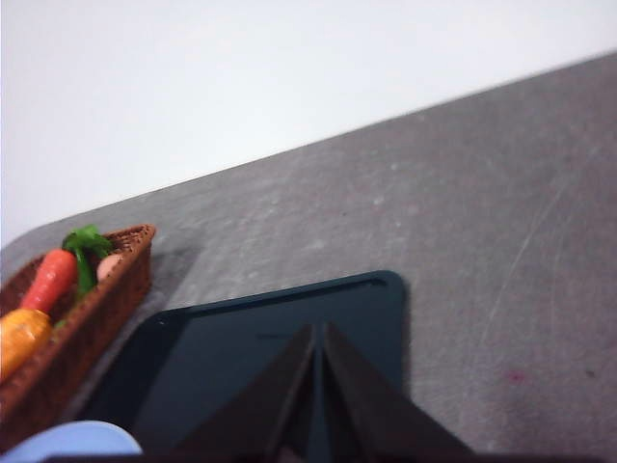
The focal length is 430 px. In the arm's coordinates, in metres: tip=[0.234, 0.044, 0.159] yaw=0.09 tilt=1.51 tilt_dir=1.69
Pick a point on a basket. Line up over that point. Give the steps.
Basket: at (96, 309)
Where the gripper would land: below the picture
Error right in the picture ≈ -0.248 m
Error up in the picture ≈ 0.234 m
Picture right, in the arm's axes = (cos(yaw), sin(yaw)) = (cos(0.09), sin(0.09)) = (0.996, 0.090)
Picture up, in the arm's axes = (-sin(yaw), cos(yaw)) = (-0.090, 0.996)
Move = error right × picture right + error up × picture up = -0.248 × (0.996, 0.090) + 0.234 × (-0.090, 0.996) = (-0.268, 0.211) m
New position = tip + move = (0.234, 0.044) + (-0.268, 0.211) = (-0.034, 0.255) m
Length of the move = √((-0.268)² + 0.211²) = 0.341 m
Lined up before moving (within 0.02 m)? 0.341 ≥ 0.02, so no
